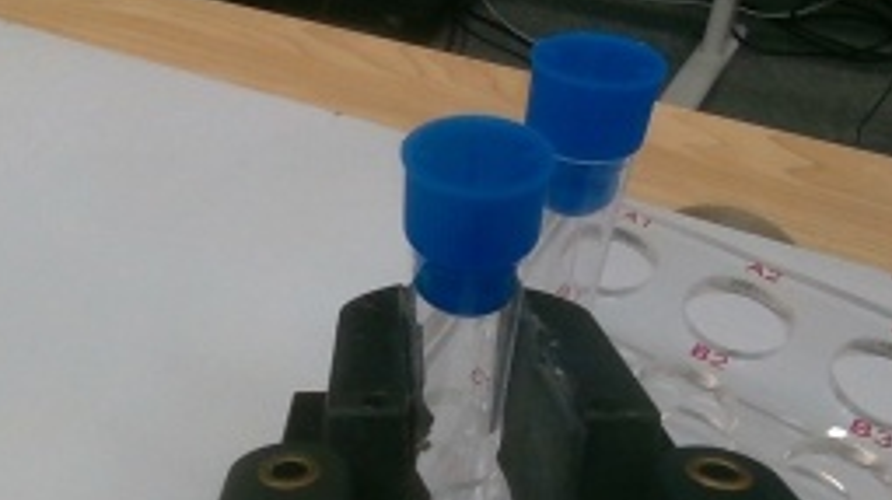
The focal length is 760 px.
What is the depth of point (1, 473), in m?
0.195
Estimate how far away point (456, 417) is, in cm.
8.3
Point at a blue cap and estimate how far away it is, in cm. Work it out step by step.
Location: (480, 162)
Opposite edges: (477, 117), (477, 312)
Size in the image = 312 − 117 = 195 px
Physical size ≈ 1.8 cm
Distance from the camera = focal length × physical size / size in the image = 760 × 1.8 / 195 = 7.0 cm
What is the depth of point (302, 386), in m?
0.209
